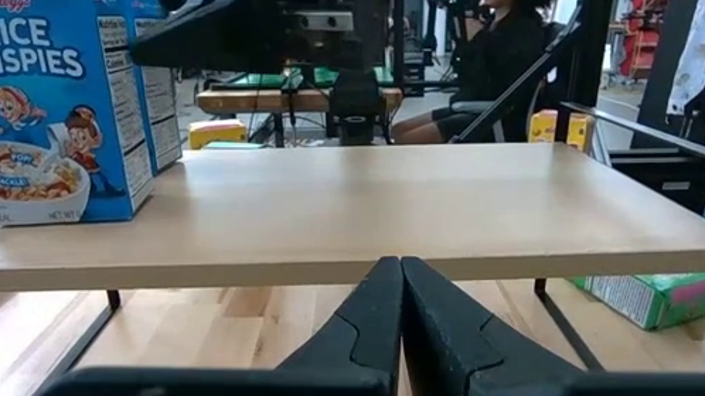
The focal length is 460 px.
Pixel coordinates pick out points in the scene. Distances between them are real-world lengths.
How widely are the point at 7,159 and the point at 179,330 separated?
0.670 feet

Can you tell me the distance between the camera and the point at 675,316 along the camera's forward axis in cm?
36.4

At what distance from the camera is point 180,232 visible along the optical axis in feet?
0.750

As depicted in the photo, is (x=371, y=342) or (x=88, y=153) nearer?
(x=371, y=342)

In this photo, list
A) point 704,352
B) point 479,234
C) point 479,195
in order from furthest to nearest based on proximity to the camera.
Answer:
point 704,352, point 479,195, point 479,234

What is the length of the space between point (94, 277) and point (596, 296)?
39.5 centimetres

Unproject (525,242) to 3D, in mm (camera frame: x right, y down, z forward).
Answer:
(74, 19, 194)

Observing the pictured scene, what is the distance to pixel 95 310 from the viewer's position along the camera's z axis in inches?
16.31

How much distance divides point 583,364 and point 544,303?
8.0 centimetres

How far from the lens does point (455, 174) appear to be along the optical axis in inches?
11.80

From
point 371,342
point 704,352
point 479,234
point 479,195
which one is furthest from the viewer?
point 704,352

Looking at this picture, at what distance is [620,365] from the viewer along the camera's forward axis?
0.321 m

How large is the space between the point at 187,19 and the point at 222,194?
10.0 centimetres

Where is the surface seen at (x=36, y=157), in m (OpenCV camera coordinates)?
(-0.155, -0.020, 0.227)

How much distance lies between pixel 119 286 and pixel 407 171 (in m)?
0.183

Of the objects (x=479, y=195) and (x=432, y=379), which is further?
(x=479, y=195)

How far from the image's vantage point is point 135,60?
25.3 cm

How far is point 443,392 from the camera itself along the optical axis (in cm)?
6.9

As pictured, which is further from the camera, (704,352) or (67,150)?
(704,352)

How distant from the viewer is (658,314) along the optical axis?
0.357 m

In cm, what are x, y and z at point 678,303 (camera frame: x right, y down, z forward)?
(26.5, 8.6, 36.2)

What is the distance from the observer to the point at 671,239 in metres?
0.205

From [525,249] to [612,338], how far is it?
22.5cm
